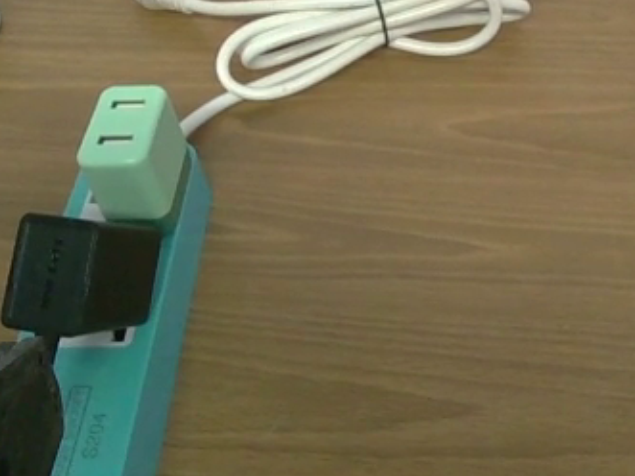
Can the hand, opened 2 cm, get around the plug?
no
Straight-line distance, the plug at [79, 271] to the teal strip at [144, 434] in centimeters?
6.8 cm
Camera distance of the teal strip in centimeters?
25.0 cm
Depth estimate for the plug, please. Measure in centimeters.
22.1 cm
